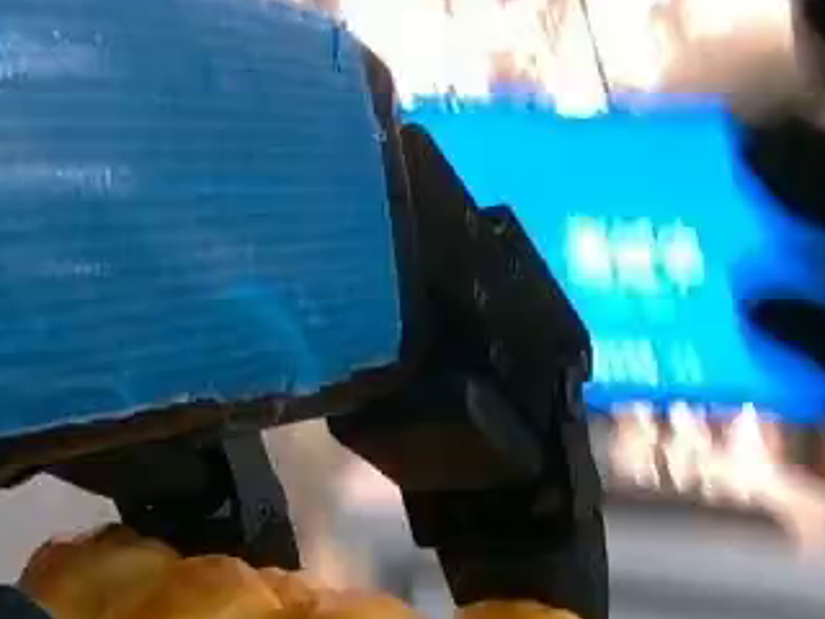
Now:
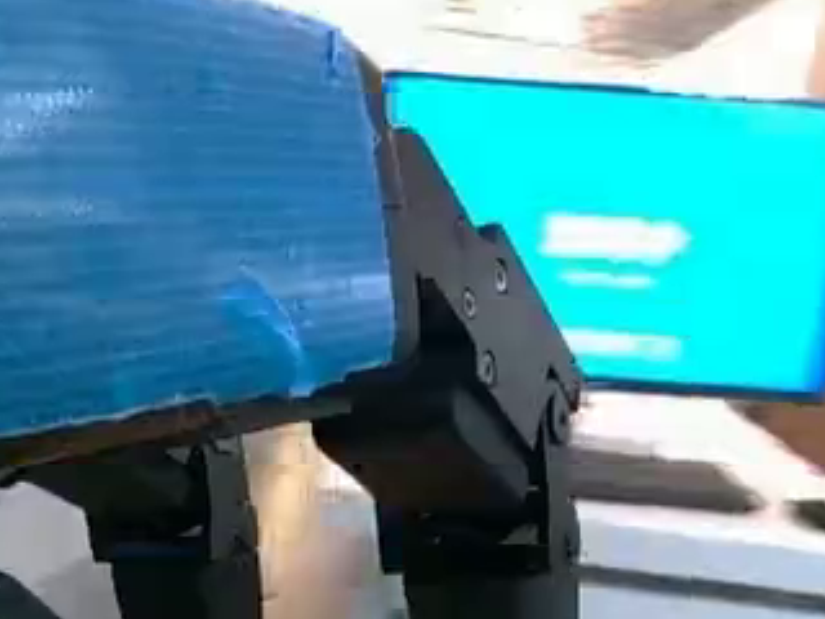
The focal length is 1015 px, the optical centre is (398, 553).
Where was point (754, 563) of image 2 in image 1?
[793, 584]
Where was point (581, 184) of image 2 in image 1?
[602, 199]
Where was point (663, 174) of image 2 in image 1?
[688, 187]
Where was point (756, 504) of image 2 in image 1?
[795, 529]
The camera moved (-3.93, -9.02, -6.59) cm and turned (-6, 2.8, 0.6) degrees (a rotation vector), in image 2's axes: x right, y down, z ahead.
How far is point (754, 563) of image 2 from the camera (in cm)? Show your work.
Match in image 1: (793, 584)
Lens distortion: small
Without the rotation = (793, 584) rotated by (6, -2.8, -0.6) degrees = (738, 474)
Disparity in y = 474 - 563 = -89 px
Pixels from centre = 474 - 553 = -79 px
Depth = (focal length * move down - pixels from centre * move ahead) / disparity = (1015 * (-9.02) - (-79) * (-6.59)) / (-89) = (-9155.3 - 520.61) / (-89) = -9675.91 / (-89) = 108.7 cm
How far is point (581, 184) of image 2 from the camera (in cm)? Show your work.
Match in image 1: (602, 199)
Lens distortion: small
Without the rotation = (602, 199) rotated by (6, -2.8, -0.6) degrees = (554, 77)
Disparity in y = 77 - 184 = -107 px
Pixels from centre = 77 - 553 = -476 px
Depth = (focal length * move down - pixels from centre * move ahead) / disparity = (1015 * (-9.02) - (-476) * (-6.59)) / (-107) = (-9155.3 - 3136.84) / (-107) = -12292.14 / (-107) = 114.9 cm
